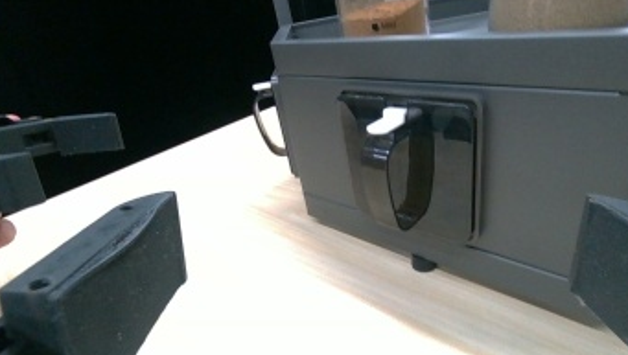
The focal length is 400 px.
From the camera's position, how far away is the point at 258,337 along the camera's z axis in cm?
22.6

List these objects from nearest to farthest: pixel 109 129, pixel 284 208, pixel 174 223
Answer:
pixel 174 223 → pixel 109 129 → pixel 284 208

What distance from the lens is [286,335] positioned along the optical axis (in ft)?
0.738

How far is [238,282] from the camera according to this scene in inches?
10.82

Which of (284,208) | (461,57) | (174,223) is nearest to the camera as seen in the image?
(174,223)

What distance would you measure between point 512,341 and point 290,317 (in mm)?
121

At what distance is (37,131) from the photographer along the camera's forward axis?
25.0 cm

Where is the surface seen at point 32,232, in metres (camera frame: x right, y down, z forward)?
(-0.261, 0.051, 0.386)

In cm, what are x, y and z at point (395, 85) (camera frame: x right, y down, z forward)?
(4.2, -4.7, 20.2)

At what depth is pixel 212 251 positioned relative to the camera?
1.030ft

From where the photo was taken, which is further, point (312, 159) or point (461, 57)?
point (312, 159)

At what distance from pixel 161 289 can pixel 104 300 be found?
1.9cm

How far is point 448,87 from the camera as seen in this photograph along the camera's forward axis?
18.2cm

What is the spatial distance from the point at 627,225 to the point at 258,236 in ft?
0.879

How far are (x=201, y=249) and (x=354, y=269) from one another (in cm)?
12.6

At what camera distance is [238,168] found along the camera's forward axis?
1.483 feet

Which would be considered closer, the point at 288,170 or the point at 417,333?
the point at 417,333

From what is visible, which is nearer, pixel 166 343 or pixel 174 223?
pixel 174 223

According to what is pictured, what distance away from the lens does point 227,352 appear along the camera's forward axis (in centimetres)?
22.0

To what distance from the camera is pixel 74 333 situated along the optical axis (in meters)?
0.059

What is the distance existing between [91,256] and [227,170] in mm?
393

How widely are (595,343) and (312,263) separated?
0.550 feet

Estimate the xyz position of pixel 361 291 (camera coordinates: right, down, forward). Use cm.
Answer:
(3.0, 7.0, 24.5)
